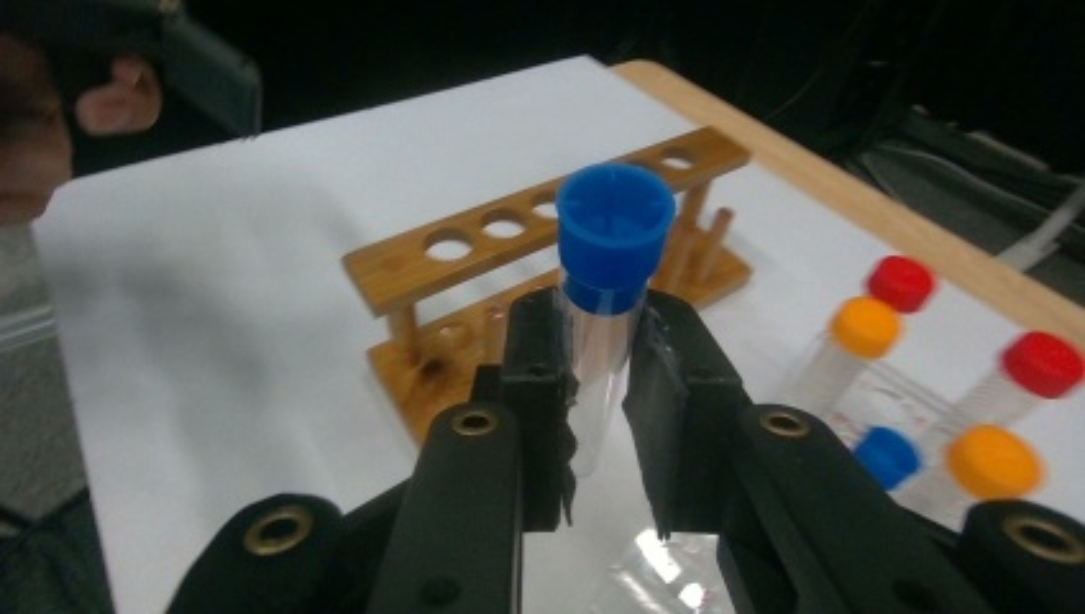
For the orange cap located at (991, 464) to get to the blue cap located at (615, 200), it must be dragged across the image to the left.
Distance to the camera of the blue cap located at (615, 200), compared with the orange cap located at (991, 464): closer.
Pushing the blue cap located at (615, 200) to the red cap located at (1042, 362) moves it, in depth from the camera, farther
